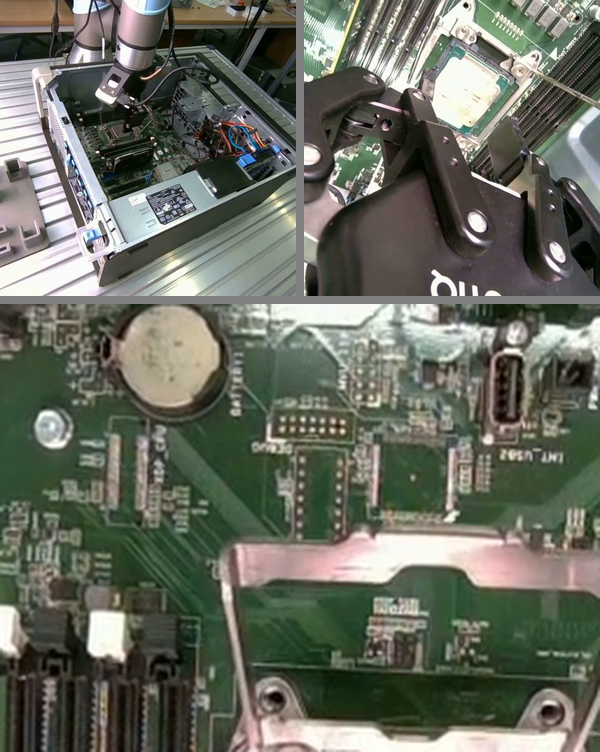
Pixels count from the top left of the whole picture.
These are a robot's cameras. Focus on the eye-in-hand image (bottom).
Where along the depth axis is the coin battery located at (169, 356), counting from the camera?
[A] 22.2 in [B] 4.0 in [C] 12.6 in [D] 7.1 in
[D] 7.1 in
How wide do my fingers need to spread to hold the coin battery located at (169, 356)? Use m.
0.024 m
